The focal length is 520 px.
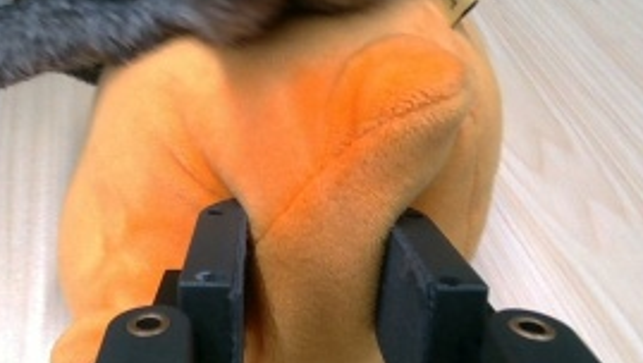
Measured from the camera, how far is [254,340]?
0.092 meters

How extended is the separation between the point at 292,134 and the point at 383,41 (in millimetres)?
23

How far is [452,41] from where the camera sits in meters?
0.101

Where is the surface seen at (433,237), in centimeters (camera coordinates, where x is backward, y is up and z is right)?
(-8.8, -0.9, 1.8)

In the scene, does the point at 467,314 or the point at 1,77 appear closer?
the point at 467,314

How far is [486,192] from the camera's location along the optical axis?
0.391ft

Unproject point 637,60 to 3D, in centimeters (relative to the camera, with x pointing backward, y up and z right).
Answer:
(-30.1, 6.4, 16.7)

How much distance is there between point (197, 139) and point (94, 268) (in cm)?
3.6

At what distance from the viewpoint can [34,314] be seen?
6.65 inches

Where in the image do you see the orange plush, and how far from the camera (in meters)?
(290, 132), 0.092 meters

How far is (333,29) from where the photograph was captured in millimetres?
98

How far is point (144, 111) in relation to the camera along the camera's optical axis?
10.0 cm

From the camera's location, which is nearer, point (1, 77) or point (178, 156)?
point (178, 156)

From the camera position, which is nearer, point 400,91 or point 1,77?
point 400,91

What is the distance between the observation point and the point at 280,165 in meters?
0.091

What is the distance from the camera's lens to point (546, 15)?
0.323m

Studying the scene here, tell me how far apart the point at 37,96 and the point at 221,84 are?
185 mm

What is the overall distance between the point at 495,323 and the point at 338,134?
0.038 metres
